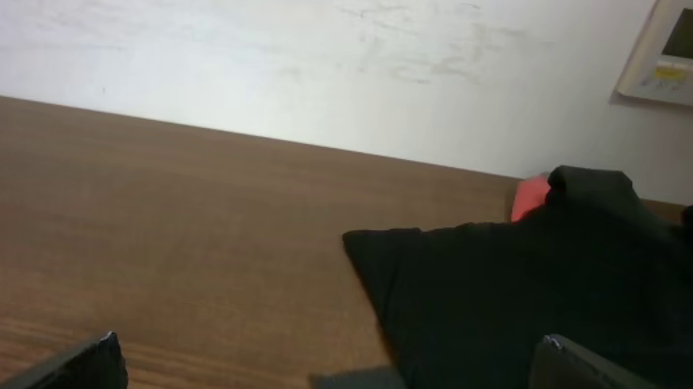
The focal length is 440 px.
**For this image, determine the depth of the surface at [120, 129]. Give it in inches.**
23

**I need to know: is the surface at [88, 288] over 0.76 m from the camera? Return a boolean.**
False

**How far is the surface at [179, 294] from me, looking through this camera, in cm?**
34

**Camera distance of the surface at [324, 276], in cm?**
39

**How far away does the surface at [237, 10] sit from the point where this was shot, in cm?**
55

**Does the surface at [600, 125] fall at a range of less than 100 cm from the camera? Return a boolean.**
True

